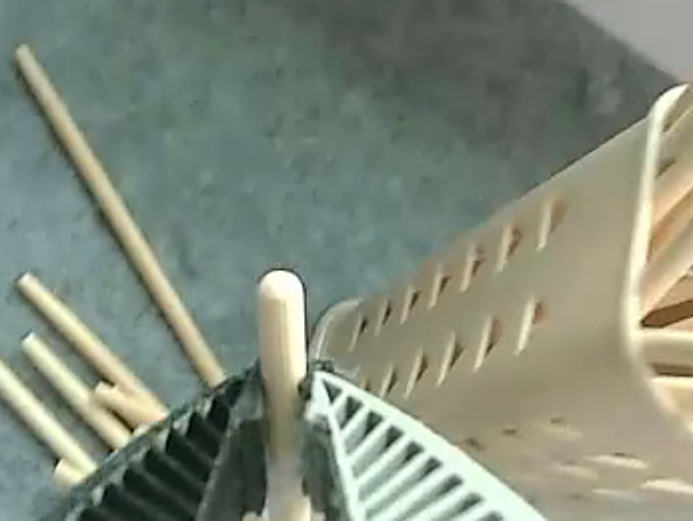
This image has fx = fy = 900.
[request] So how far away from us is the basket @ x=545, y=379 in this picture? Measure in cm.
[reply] 19 cm
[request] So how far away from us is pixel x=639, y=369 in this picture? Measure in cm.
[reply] 17 cm
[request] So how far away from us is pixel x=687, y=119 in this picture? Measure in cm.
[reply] 18 cm
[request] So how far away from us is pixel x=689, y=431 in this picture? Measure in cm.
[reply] 17 cm
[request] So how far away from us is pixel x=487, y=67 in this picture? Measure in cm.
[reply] 39 cm
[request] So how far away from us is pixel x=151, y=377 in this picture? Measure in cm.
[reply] 28 cm
